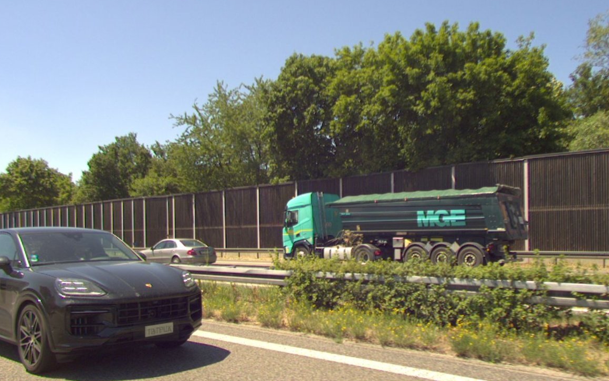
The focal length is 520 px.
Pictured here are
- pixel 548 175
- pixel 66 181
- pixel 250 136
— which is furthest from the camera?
pixel 66 181

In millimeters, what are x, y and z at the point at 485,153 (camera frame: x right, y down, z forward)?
(9975, -1959, 29171)

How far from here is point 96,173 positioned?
54292 millimetres

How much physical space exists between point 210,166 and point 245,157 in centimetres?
371

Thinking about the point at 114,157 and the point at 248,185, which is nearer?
the point at 248,185

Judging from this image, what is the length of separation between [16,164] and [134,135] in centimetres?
2648

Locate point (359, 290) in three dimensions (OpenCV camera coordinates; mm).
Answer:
(954, 1671, 8931)

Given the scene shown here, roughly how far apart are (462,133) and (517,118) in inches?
120

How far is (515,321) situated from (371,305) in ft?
7.59

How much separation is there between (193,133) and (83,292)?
36.4m

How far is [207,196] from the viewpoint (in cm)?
4410

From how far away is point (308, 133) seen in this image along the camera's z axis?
34823mm

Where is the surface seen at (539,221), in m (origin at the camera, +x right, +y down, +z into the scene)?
(8.42, 1.09, 18.71)

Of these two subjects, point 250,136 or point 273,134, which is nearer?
point 273,134

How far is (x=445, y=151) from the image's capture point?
31.3 m

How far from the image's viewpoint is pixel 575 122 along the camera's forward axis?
138 ft

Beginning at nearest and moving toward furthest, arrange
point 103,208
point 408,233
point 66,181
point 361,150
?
1. point 408,233
2. point 361,150
3. point 103,208
4. point 66,181

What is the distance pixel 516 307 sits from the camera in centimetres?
720

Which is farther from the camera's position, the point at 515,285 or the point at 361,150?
the point at 361,150

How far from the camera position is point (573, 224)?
20042 millimetres

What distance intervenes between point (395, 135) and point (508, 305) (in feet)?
87.8

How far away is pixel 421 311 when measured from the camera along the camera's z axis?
26.6 feet

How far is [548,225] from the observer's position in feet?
60.8
